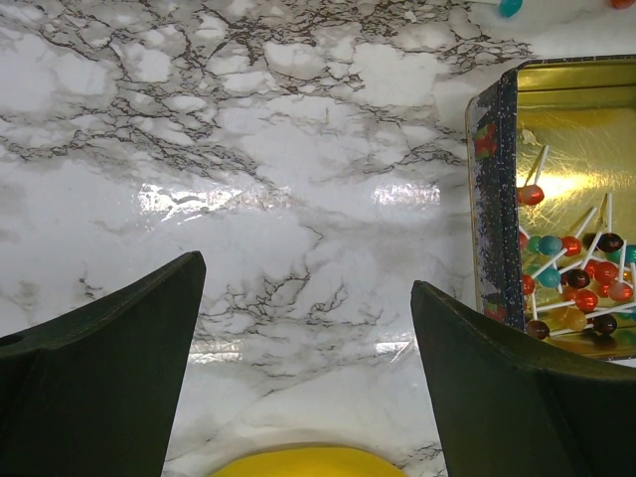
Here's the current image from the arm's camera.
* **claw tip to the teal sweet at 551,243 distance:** 19 cm
